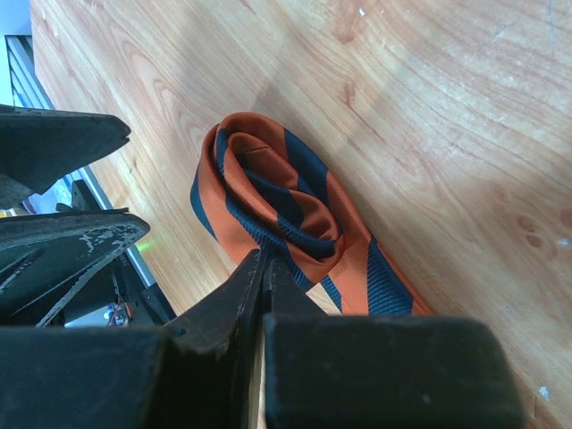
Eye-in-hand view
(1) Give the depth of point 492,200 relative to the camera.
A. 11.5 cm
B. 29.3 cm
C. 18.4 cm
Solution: A. 11.5 cm
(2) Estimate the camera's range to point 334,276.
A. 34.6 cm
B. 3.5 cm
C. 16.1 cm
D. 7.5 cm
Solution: C. 16.1 cm
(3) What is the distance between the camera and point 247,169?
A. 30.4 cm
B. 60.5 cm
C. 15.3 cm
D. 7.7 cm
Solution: C. 15.3 cm
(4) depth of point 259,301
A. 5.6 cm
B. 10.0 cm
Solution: B. 10.0 cm
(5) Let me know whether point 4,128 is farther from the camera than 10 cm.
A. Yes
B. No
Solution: A. Yes
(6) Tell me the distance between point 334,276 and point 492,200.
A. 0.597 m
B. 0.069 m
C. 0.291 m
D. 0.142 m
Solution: B. 0.069 m
